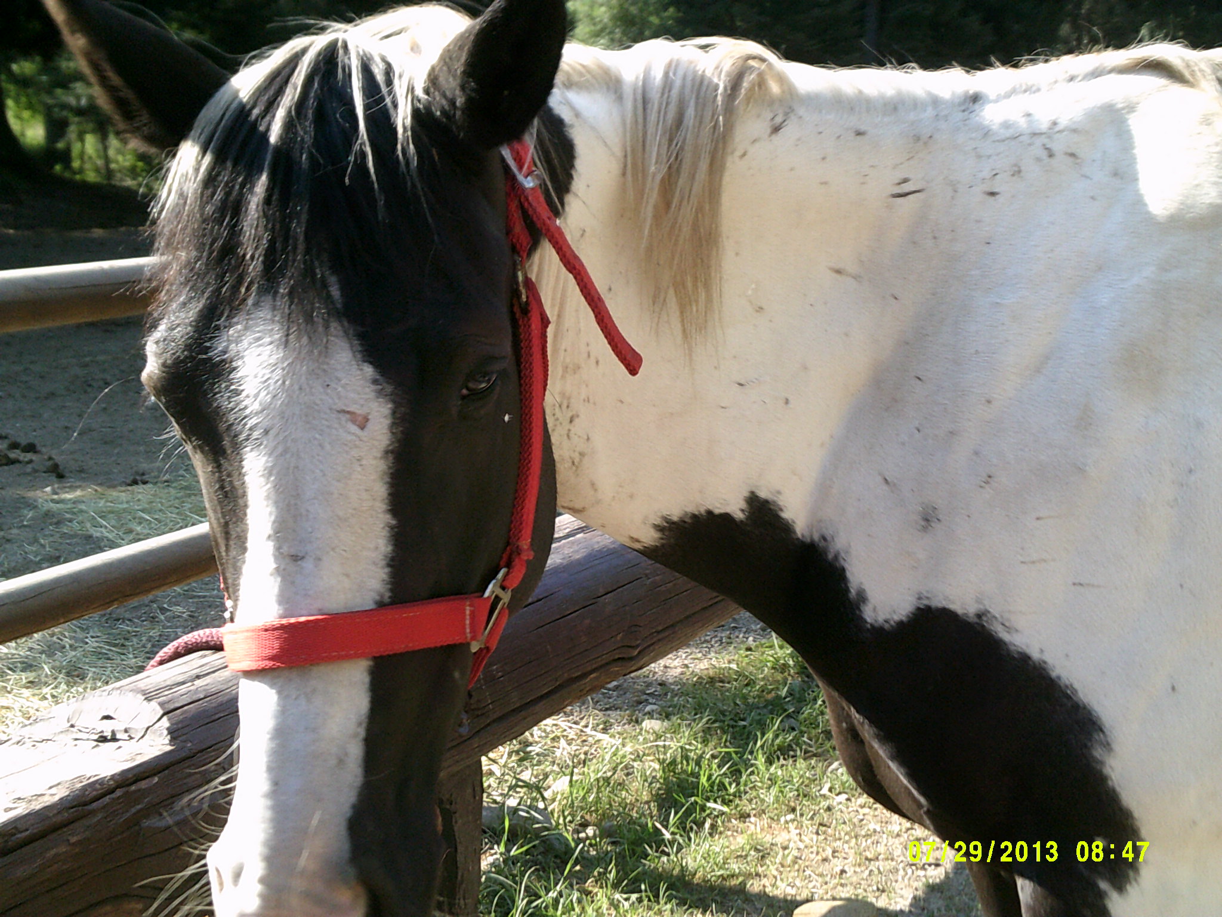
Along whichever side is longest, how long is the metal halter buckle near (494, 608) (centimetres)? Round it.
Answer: About 7 cm.
